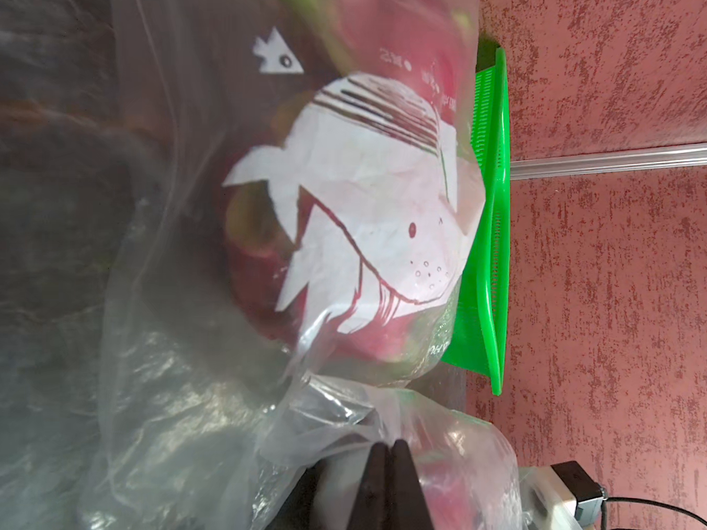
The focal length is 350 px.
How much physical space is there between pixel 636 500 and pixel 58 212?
89.7 cm

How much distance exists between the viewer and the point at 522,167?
0.80 metres

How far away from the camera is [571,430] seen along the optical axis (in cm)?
72.4

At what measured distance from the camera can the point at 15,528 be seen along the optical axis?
100mm

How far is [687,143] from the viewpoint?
25.41 inches

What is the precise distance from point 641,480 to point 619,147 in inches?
25.39

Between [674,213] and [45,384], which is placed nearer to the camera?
[45,384]

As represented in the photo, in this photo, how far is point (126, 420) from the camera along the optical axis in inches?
4.87

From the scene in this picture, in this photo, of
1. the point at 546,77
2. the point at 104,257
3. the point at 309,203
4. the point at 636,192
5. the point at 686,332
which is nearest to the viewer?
the point at 309,203

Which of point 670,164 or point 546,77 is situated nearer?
point 546,77

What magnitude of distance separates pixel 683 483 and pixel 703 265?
0.41 meters

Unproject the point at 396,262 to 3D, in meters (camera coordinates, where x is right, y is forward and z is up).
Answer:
(0.015, 0.116, 0.001)

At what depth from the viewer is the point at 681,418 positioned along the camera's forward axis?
0.64 m

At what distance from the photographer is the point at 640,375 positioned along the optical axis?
0.68 meters

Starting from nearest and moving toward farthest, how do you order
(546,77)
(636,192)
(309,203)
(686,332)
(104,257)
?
1. (309,203)
2. (104,257)
3. (546,77)
4. (686,332)
5. (636,192)

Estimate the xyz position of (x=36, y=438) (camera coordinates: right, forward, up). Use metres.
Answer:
(-0.083, 0.104, -0.043)

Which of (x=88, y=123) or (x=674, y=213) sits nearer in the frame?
(x=88, y=123)

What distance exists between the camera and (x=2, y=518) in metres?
0.10

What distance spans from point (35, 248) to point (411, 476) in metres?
0.11

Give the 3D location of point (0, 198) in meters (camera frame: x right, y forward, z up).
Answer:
(-0.086, 0.097, 0.016)

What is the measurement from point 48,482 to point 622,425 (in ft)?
2.97

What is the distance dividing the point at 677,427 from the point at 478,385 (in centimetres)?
39.2

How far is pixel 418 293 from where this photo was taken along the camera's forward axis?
12.5 centimetres
